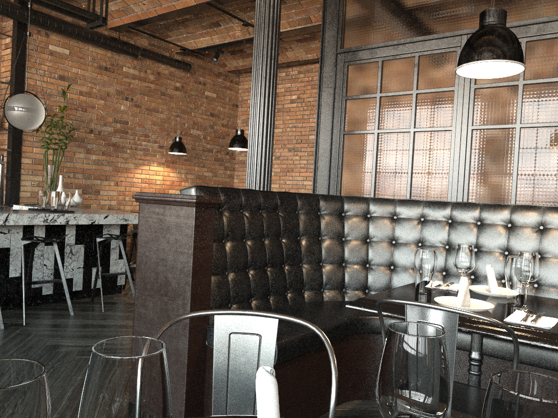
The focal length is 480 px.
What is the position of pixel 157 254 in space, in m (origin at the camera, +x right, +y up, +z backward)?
(-0.63, -0.24, -2.50)

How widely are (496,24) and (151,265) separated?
1988mm

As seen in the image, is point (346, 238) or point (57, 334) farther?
point (57, 334)

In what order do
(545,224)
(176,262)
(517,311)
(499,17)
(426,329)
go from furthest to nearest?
1. (545,224)
2. (176,262)
3. (499,17)
4. (517,311)
5. (426,329)

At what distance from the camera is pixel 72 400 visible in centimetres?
262

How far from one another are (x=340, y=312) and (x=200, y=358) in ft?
2.87

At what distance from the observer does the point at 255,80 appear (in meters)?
3.67

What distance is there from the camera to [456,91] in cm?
363

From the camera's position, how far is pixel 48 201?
5.02 m

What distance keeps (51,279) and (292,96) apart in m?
5.33

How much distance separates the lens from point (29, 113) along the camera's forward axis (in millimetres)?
4455

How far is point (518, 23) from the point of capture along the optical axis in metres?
3.37

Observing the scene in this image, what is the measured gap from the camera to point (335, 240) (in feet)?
10.9

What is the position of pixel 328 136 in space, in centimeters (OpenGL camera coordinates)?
(44, 64, -429)

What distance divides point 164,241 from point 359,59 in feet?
8.28

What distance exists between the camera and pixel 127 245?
750 centimetres

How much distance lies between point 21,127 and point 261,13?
254 cm

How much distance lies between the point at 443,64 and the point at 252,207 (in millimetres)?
1986

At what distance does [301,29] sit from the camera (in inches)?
258

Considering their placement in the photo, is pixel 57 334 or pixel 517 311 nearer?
pixel 517 311

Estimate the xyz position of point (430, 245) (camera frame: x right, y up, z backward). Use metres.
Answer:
(1.02, -0.25, -3.23)

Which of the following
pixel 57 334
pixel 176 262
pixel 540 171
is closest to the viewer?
pixel 176 262
